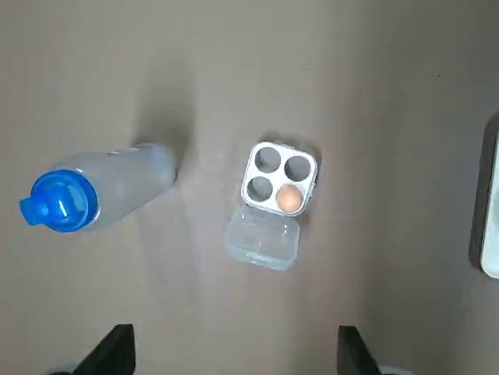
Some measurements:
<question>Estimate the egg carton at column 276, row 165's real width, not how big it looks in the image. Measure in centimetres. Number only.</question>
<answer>10.8</answer>
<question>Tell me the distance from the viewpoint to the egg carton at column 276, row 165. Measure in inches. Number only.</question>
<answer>21.1</answer>
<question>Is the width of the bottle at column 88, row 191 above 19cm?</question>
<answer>No.</answer>
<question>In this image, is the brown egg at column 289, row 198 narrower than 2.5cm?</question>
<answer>No.</answer>
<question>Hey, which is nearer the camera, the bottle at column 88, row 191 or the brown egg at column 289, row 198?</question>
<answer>bottle</answer>
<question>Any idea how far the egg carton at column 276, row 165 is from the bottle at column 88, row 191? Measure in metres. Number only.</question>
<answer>0.281</answer>
